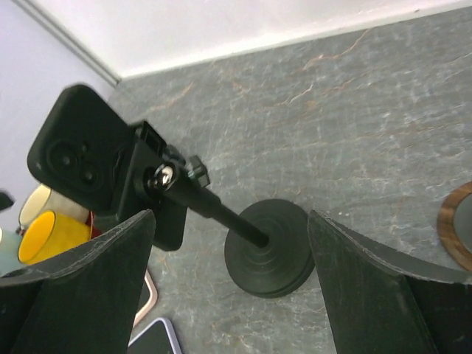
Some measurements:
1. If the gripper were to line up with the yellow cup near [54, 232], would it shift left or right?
left
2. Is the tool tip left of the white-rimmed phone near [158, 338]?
no
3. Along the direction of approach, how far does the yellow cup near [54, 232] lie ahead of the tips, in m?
0.141 m
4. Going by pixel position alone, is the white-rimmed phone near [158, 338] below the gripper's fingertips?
yes
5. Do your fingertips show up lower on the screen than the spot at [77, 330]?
no
